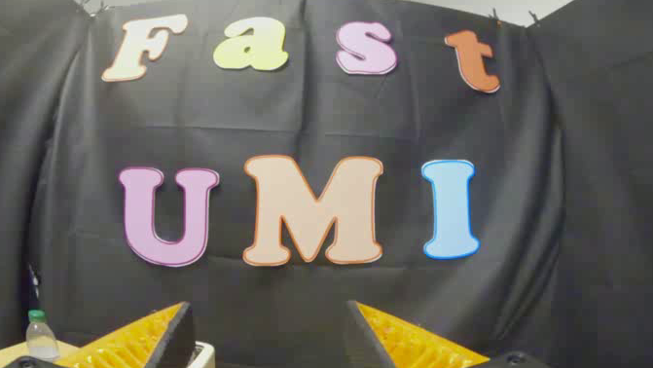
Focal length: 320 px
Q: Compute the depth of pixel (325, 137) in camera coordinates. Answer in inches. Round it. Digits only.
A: 30
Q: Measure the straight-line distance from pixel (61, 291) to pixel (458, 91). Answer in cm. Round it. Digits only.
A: 131
